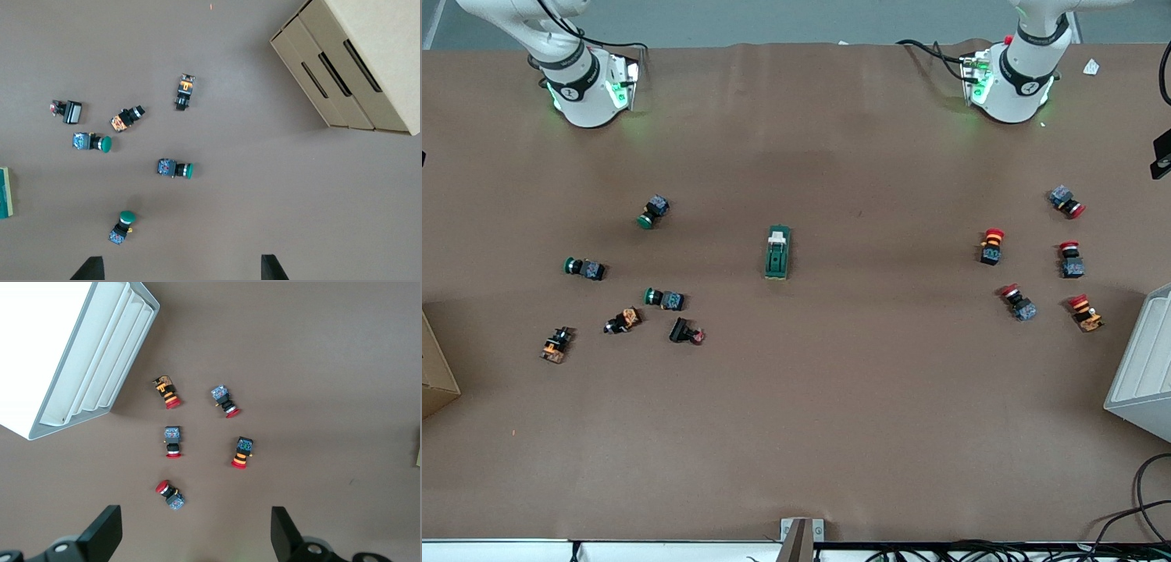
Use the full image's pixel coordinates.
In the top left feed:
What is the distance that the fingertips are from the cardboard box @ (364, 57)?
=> Distance from the claw tips to the cardboard box @ (364, 57) is estimated at 0.364m.
